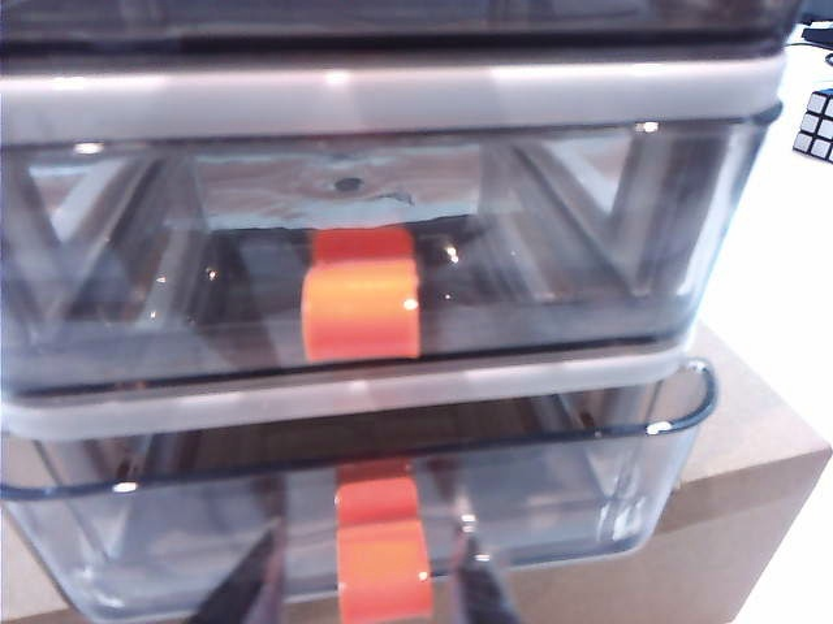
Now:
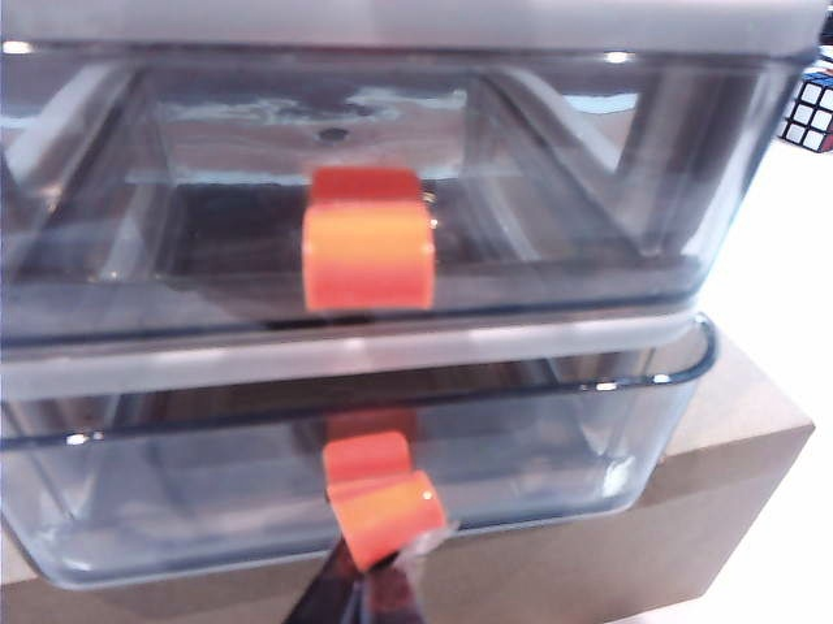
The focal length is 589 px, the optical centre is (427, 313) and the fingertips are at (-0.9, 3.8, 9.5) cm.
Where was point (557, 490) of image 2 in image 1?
[568, 532]
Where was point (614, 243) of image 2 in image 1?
[607, 285]
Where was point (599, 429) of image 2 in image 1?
[607, 471]
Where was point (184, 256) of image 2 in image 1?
[217, 297]
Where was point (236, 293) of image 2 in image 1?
[253, 340]
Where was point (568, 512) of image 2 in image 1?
[579, 554]
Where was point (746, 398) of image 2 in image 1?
[762, 423]
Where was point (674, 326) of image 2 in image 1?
[667, 364]
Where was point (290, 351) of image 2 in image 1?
[302, 393]
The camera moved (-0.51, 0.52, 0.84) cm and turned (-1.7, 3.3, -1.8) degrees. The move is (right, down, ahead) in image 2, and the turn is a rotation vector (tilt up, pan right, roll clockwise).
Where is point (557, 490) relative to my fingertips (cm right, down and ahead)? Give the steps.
In image 1: (568, 532)
Lens distortion: small
With the camera's turn undone = (568, 532) rotated by (1.7, -3.3, 1.8) degrees = (525, 514)
Shift in x = 525 - 557 = -32 px
Pixels from centre = 525 - 427 = 98 px
Depth = (focal length * move right - pixels from centre * move ahead) / shift = (589 * (-0.51) - 98 * 0.84) / (-32) = (-300.39 - 82.32) / (-32) = -382.71 / (-32) = 12.0 cm
Right of the camera = (x - centre x) * depth / focal length = (557 - 427) * 12.0 / 589 = 2.6 cm
Down from the camera = (y - centre y) * depth / focal length = (490 - 313) * 12.0 / 589 = 3.6 cm
Offset = (right, down, depth) - fingertips = (2.6, 3.6, 12.0) - (-0.9, 3.8, 9.5) = (3.5, -0.2, 2.5) cm
Is that point where the fingertips would close? no
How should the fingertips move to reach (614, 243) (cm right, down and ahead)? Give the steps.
In image 1: (607, 285)
Lens distortion: small
With the camera's turn undone = (607, 285) rotated by (1.7, -3.3, 1.8) degrees = (572, 273)
Shift in x = 572 - 614 = -42 px
Pixels from centre = 572 - 427 = 145 px
Depth = (focal length * move right - pixels from centre * move ahead) / shift = (589 * (-0.51) - 145 * 0.84) / (-42) = (-300.39 - 121.8) / (-42) = -422.19 / (-42) = 10.1 cm
Right of the camera = (x - centre x) * depth / focal length = (614 - 427) * 10.1 / 589 = 3.2 cm
Down from the camera = (y - centre y) * depth / focal length = (243 - 313) * 10.1 / 589 = -1.2 cm
Offset = (right, down, depth) - fingertips = (3.2, -1.2, 10.1) - (-0.9, 3.8, 9.5) = (4.1, -5.0, 0.6) cm
Is that point where the fingertips would close? no
